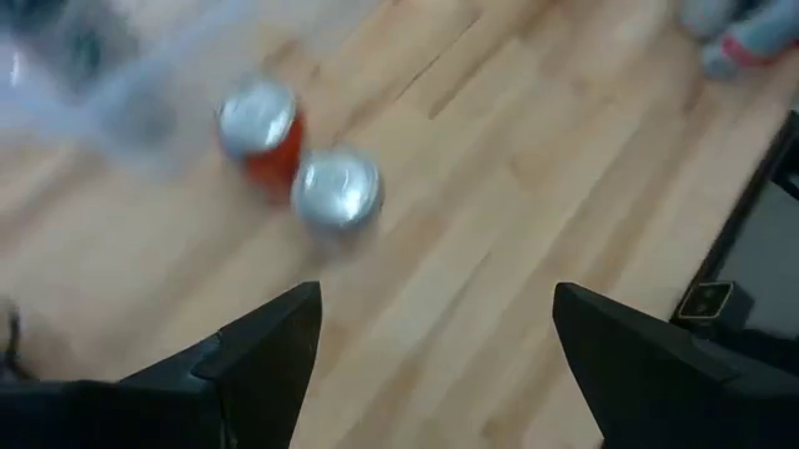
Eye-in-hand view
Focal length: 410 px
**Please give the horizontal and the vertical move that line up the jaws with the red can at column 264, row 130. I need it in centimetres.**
10.5 cm left; 2.5 cm up.

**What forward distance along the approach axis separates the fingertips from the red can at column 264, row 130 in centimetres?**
18.3 cm.

